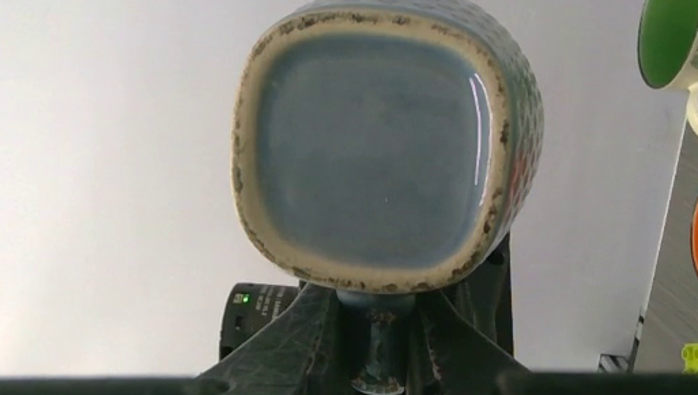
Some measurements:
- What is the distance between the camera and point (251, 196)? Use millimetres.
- ~93 millimetres
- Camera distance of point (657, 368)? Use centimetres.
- ~61.1 centimetres
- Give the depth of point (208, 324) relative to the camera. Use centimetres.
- ~80.2 centimetres
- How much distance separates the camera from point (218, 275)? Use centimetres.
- ~78.1 centimetres
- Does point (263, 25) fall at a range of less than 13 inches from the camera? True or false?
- false
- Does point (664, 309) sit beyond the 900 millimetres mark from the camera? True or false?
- false
